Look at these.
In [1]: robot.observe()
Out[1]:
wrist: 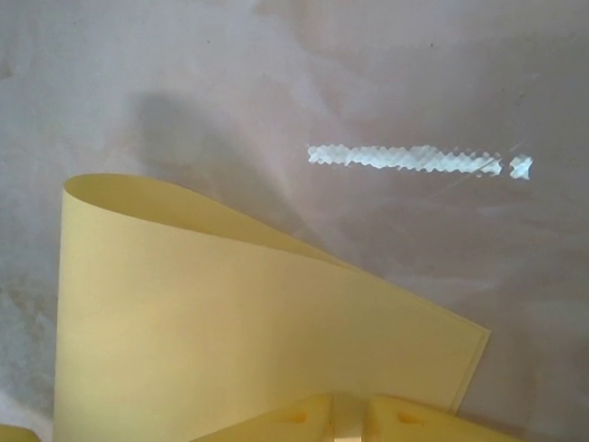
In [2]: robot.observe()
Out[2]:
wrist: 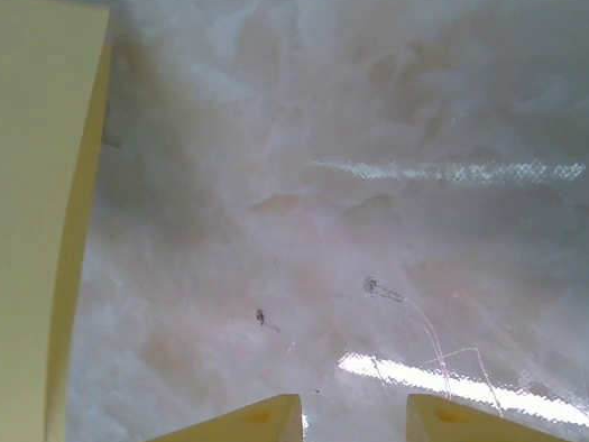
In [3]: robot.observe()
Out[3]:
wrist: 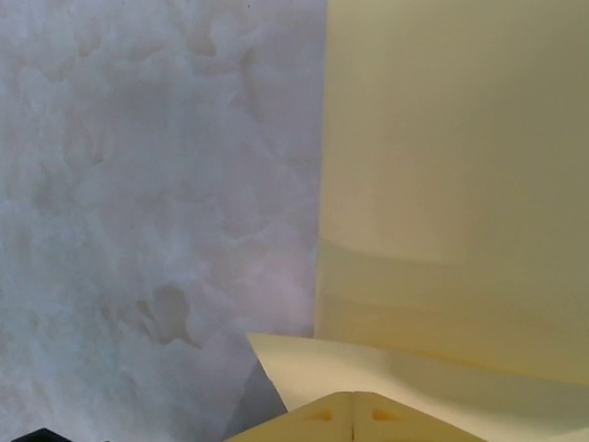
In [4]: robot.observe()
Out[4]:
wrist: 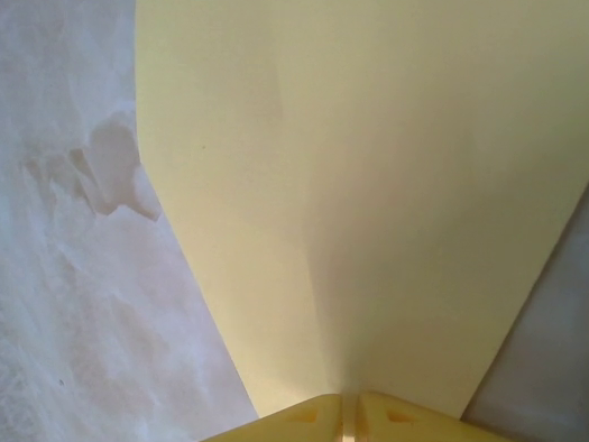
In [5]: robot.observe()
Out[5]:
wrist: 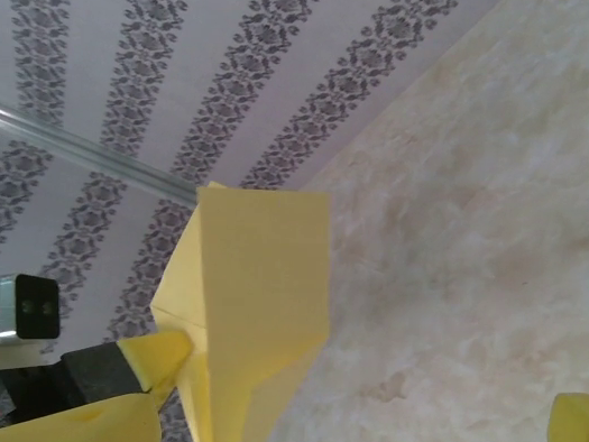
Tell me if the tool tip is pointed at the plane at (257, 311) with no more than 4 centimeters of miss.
no
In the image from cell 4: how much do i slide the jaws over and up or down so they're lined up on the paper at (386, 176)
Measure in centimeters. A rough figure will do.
1 centimeter right, 5 centimeters up
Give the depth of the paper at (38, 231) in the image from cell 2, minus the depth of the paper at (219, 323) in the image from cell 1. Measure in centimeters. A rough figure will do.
5 centimeters
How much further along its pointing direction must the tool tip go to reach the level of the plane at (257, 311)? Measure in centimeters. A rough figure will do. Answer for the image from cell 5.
~12 centimeters
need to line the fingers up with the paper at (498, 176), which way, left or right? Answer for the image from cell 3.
right
